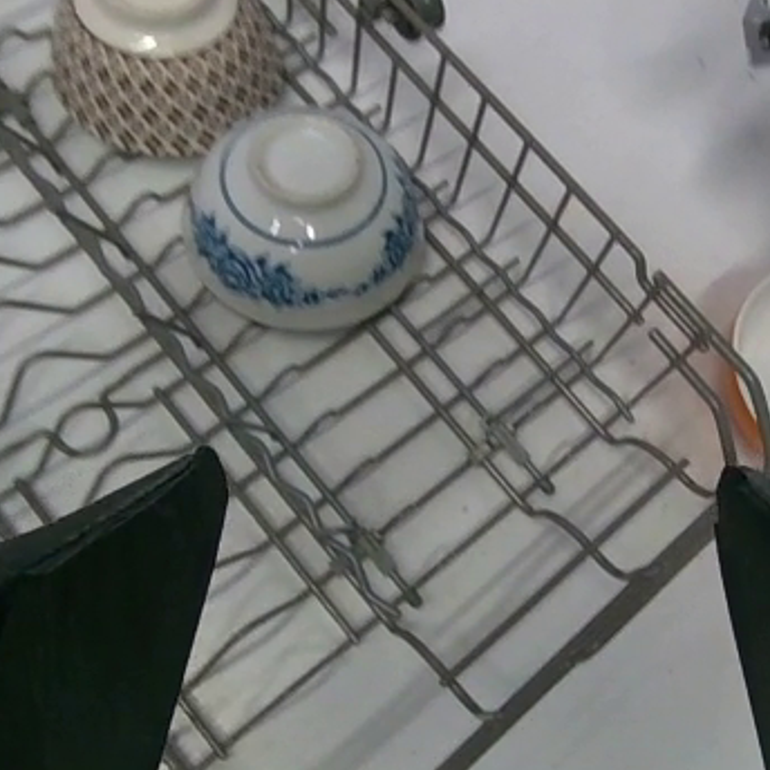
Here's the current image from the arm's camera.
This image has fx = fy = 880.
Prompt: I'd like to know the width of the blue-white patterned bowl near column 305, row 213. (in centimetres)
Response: Roughly 11.0 cm

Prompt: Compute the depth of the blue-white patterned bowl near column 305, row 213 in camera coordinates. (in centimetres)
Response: Roughly 38.8 cm

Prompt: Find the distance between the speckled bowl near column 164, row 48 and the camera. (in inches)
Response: Roughly 15.9 in

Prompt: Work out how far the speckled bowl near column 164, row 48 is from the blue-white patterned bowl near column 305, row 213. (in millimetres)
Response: Roughly 107 mm

